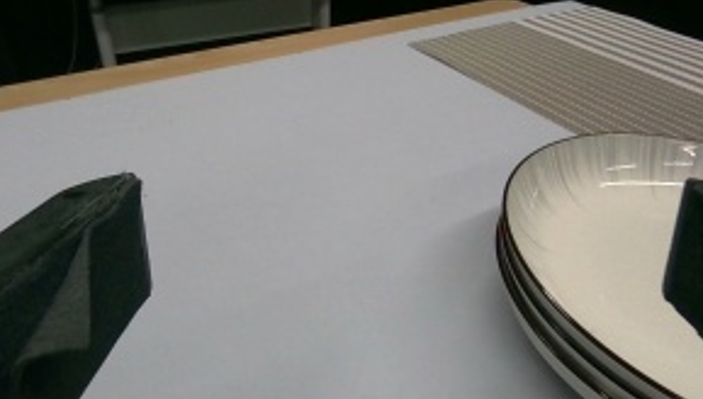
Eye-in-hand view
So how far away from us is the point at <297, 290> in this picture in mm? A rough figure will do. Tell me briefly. 250 mm.
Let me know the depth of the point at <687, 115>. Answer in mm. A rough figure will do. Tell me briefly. Somewhere near 407 mm.
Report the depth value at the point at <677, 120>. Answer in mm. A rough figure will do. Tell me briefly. Approximately 401 mm.
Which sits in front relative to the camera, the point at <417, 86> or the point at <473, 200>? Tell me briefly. The point at <473, 200>.
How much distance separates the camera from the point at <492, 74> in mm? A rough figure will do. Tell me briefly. 462 mm or so.
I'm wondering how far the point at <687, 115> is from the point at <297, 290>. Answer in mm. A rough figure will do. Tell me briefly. Estimated: 345 mm.
